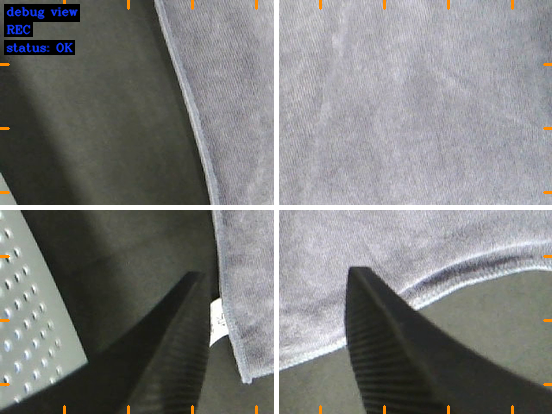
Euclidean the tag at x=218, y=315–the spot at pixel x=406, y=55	19.9cm.
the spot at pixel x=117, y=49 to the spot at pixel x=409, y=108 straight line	17.8cm.
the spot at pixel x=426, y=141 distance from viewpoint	27.4cm.
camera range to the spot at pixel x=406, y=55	26.4cm.
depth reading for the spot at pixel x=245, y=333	27.0cm.
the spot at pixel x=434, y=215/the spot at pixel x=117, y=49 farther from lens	The spot at pixel x=434, y=215.
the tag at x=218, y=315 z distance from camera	26.6cm.
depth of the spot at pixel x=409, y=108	26.9cm.
